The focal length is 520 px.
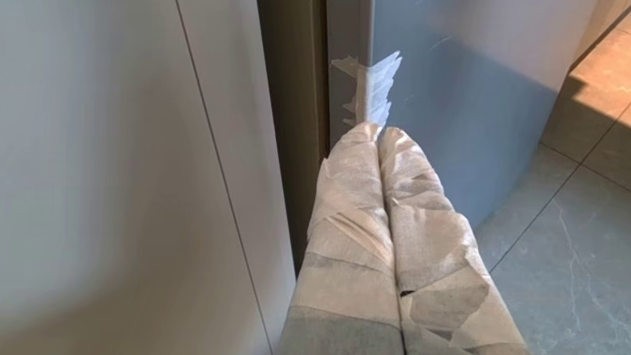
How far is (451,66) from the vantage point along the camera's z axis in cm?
52.8

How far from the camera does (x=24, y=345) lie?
1.308ft

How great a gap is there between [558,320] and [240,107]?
83.3 centimetres

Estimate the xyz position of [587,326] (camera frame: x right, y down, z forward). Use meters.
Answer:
(0.517, 0.284, 0.982)

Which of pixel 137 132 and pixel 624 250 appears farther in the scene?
pixel 624 250

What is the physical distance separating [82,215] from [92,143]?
0.195 feet

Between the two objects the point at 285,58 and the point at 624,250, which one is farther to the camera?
the point at 624,250

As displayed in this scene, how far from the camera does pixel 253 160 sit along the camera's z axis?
0.50 meters

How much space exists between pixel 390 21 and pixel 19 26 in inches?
9.58

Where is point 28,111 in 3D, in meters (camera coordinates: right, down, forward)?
(-0.164, -0.038, 0.303)

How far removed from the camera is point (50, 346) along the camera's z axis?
16.59 inches

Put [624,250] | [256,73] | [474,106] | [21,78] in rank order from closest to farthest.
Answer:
[21,78] → [256,73] → [474,106] → [624,250]

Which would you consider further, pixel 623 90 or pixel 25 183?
pixel 623 90

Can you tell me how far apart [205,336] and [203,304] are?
0.209 ft

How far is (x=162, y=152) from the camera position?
40.3cm

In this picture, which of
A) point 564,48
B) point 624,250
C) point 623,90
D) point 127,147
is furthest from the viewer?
point 623,90

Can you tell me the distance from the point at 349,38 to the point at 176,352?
392 millimetres

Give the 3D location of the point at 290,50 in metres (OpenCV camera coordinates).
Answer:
(-0.022, -0.110, 0.454)

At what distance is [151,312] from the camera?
0.51 meters

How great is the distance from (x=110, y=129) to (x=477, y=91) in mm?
436

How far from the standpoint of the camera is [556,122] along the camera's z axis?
1.33 metres

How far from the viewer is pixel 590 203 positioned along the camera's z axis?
1162 millimetres

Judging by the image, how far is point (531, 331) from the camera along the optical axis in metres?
0.98
